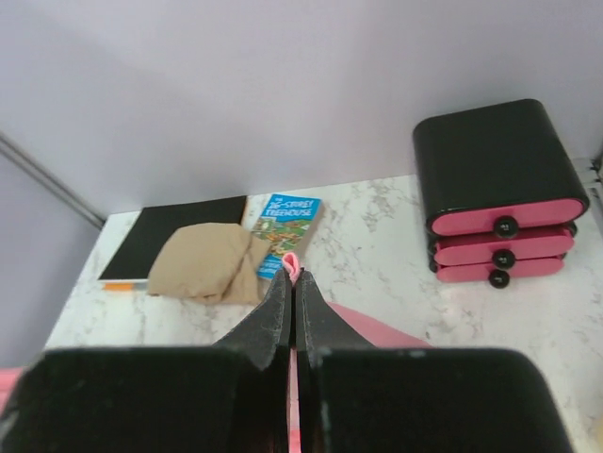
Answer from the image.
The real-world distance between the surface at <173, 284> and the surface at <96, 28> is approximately 45.5 centimetres.
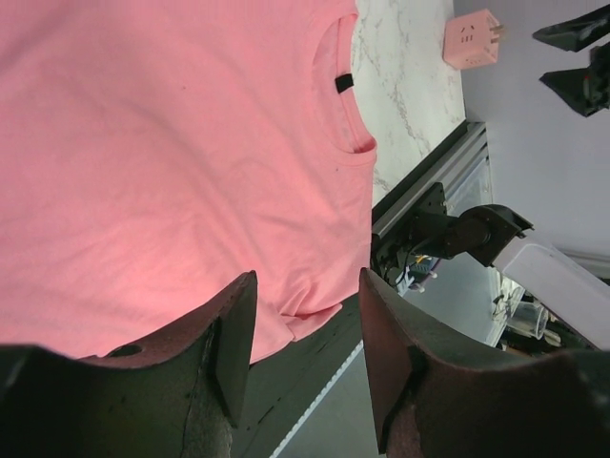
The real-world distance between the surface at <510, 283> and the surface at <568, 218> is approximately 28.7 centimetres.
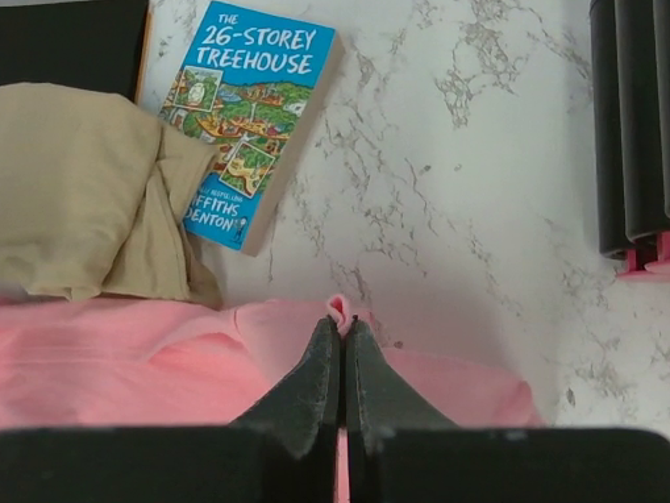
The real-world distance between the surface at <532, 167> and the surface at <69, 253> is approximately 36.4 centimetres.
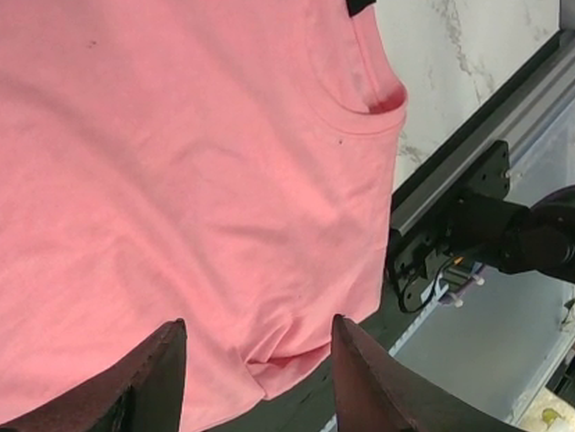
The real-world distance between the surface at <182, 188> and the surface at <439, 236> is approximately 29.5 centimetres.
